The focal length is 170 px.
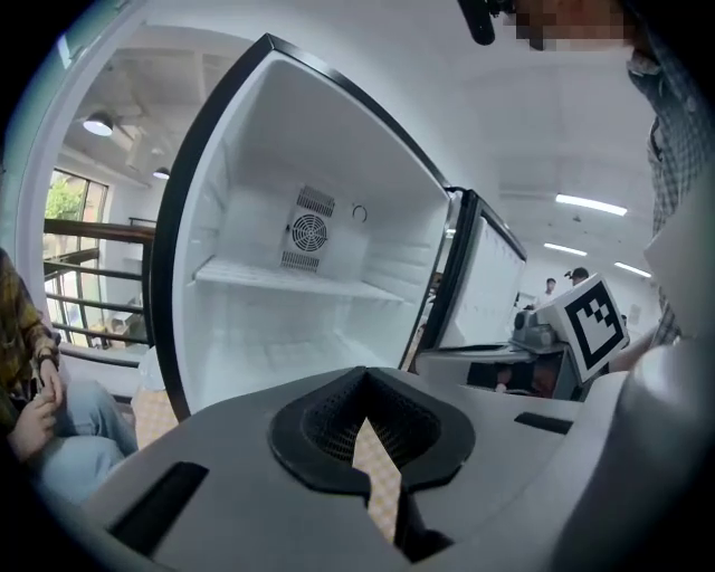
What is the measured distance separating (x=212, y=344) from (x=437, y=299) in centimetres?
43.9

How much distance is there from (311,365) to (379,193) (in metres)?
0.405

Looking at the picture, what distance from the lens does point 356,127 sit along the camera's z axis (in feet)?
0.589

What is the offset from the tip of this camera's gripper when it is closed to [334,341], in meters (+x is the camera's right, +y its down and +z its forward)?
(-0.079, 0.101, 0.322)

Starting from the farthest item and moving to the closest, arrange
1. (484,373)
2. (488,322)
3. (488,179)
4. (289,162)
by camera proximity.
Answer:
1. (488,179)
2. (488,322)
3. (289,162)
4. (484,373)

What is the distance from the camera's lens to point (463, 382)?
0.386ft

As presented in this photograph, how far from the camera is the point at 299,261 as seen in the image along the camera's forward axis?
367 millimetres

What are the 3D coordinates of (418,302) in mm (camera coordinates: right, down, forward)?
(119, 40, 342)

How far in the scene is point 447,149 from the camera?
4.684 feet

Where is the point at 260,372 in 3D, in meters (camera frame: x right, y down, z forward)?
(-0.172, 0.153, 0.244)

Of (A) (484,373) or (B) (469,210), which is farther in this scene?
(B) (469,210)

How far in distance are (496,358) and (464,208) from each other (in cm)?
30.4

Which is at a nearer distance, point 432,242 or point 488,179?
point 432,242

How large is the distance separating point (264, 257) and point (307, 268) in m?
0.102

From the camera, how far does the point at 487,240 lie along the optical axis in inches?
12.91

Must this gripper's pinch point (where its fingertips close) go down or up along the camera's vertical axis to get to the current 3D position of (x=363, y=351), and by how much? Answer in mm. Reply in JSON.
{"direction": "down", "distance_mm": 122}

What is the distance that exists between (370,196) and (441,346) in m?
0.386

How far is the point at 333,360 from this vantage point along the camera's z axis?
0.352 m

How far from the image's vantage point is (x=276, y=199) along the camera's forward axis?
0.977 feet

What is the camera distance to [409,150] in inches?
8.28

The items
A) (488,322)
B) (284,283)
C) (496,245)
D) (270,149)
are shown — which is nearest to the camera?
(284,283)

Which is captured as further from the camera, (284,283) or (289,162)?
(289,162)

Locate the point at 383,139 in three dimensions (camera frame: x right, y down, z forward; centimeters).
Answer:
(3.1, -20.2, 19.4)

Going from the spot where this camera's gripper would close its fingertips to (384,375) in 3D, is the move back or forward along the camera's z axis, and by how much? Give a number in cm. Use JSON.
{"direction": "back", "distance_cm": 1.8}

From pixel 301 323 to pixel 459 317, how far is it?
0.371 meters

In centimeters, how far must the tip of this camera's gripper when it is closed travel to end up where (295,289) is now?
13.9

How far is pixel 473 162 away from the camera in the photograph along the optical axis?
5.937ft
